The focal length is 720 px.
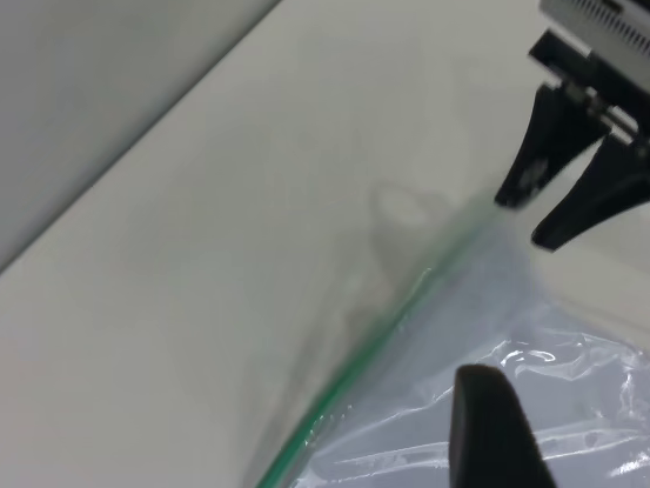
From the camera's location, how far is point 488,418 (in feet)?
0.34

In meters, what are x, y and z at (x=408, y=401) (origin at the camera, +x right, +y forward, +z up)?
(0.055, 0.472, -0.104)

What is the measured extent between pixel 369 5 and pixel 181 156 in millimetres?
244

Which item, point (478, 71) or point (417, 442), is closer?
point (417, 442)

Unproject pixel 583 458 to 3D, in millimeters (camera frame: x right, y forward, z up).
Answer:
(168, 469, -139)

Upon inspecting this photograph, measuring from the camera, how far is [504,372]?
490mm

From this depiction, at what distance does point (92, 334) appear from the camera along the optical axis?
1.539 feet

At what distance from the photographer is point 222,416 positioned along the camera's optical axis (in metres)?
0.45

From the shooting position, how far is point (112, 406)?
0.45 meters

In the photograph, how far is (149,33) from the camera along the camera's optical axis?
51.9cm

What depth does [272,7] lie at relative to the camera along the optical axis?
0.67 metres

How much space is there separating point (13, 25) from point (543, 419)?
1.315 ft

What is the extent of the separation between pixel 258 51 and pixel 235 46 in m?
0.03

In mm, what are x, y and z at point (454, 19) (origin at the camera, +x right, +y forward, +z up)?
(120, 677, 210)

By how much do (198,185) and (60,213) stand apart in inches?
3.93

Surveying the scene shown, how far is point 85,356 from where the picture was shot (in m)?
0.46

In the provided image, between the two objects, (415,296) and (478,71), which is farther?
(478,71)

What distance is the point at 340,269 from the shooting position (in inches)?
20.18

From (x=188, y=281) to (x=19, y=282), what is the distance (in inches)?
4.30

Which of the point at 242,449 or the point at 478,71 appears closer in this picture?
the point at 242,449
